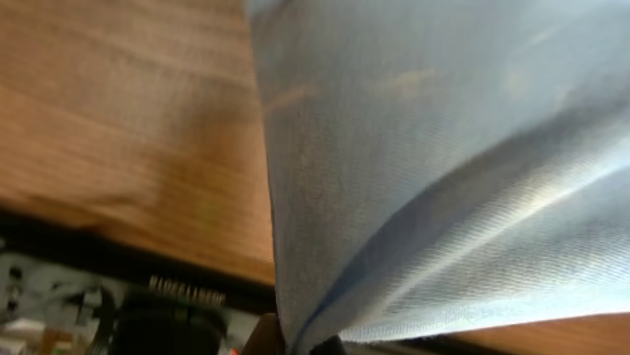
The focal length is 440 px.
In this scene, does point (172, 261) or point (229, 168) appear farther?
point (172, 261)

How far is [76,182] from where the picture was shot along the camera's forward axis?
223 millimetres

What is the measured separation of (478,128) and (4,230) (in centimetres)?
24.3

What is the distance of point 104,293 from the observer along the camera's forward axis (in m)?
0.24

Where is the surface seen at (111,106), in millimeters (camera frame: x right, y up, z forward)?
(-92, 32, 194)

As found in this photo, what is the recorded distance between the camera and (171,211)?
0.24 metres

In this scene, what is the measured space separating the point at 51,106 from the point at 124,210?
6.9 centimetres

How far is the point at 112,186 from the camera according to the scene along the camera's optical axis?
0.740ft

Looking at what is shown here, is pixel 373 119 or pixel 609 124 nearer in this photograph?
pixel 373 119

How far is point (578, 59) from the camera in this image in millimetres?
179

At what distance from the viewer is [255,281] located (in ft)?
0.93

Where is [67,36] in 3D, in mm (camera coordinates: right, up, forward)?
(-99, 57, 172)

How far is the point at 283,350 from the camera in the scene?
7.8 cm

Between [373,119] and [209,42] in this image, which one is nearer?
[373,119]

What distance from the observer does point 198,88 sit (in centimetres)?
18.9

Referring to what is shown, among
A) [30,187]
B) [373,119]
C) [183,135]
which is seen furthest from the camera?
[30,187]

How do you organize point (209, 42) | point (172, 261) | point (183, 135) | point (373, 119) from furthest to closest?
1. point (172, 261)
2. point (183, 135)
3. point (209, 42)
4. point (373, 119)

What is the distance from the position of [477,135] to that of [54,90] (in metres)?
0.18

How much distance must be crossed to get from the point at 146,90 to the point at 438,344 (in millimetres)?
264

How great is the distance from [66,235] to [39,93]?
95 millimetres

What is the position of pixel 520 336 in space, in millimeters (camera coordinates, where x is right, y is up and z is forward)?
(155, -121, 333)

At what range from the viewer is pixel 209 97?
0.19 metres

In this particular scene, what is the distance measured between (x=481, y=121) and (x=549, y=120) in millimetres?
32
